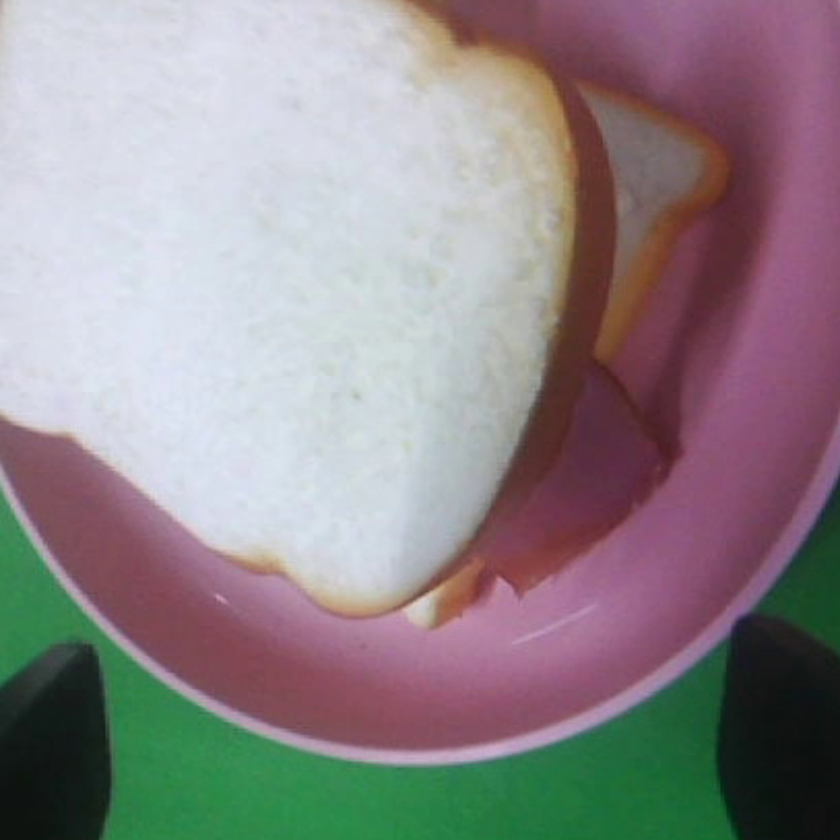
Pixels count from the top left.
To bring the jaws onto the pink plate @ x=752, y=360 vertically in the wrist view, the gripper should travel 17 millimeters up.
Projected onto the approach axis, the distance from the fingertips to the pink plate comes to 84 millimeters.
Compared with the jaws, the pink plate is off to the right.
